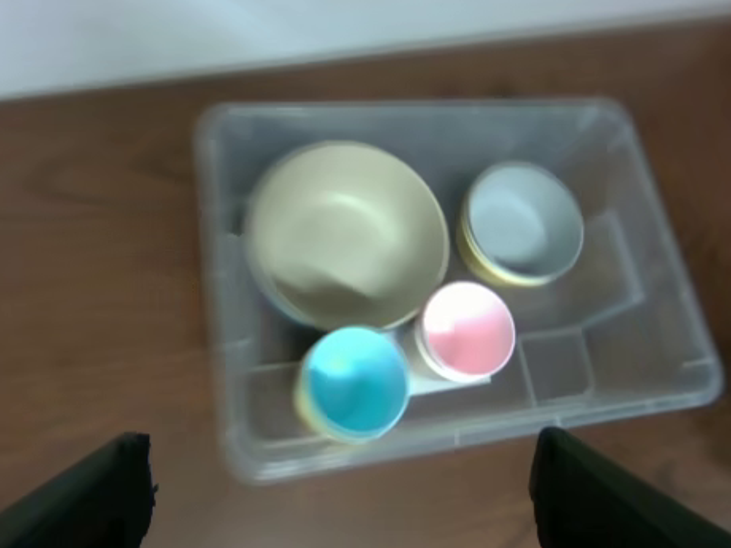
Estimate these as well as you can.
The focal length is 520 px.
Is point <603, 97> less than 1300 millimetres out from the lens? Answer yes or no. yes
Straight-line distance, point <655, 81> to point <541, 501>? I need it in millimetres. 824
Estimate the camera's range to point <407, 512>. I need it in millimetres. 475
Which one is more distant from the lens: point <655, 81> or point <32, 513>? point <655, 81>
What's the 3D distance point <32, 513> to point <649, 243>? I need it in millimetres. 506
